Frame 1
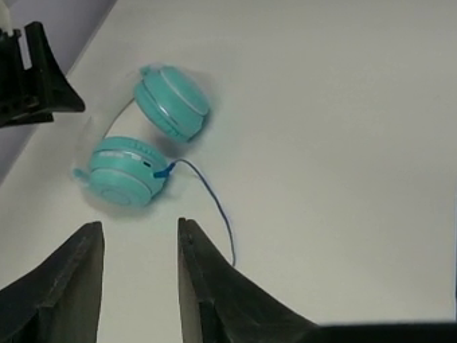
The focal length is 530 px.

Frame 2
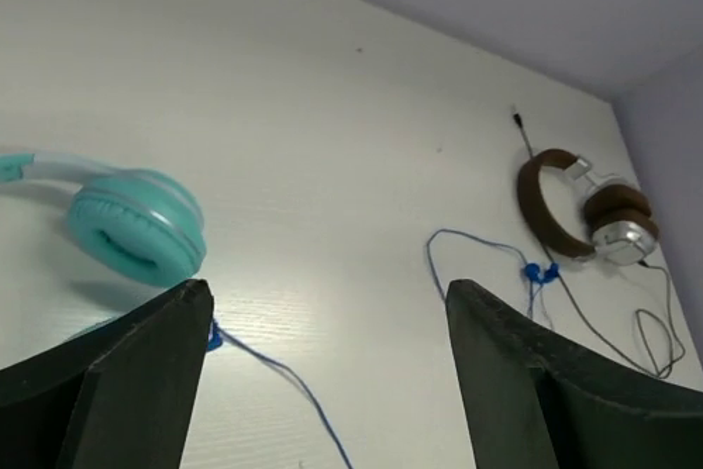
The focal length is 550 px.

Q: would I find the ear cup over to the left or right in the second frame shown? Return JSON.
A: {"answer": "left"}
